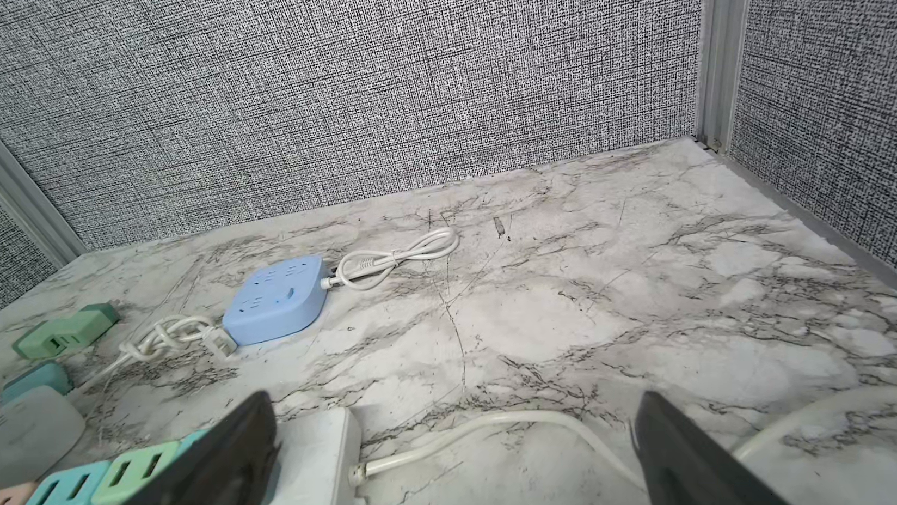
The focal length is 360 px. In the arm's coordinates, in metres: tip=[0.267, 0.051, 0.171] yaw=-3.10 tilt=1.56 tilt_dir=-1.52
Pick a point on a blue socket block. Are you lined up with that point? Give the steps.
Blue socket block: at (279, 300)
Going straight down, the gripper lands: below the image
Gap right in the image ≈ -0.234 m
Gap up in the image ≈ 0.245 m
Image right, in the arm's axes = (cos(yaw), sin(yaw)) = (cos(-3.10), sin(-3.10)) = (-0.999, -0.042)
Image up, in the arm's axes = (-sin(yaw), cos(yaw)) = (0.042, -0.999)
Move = gap right × image right + gap up × image up = -0.234 × (-0.999, -0.042) + 0.245 × (0.042, -0.999) = (0.244, -0.235) m
New position = tip + move = (0.267, 0.051) + (0.244, -0.235) = (0.511, -0.184) m
Distance to move = √(0.244² + (-0.235)²) = 0.339 m
Lined up (within 0.02 m)? 0.339 ≥ 0.02, so no
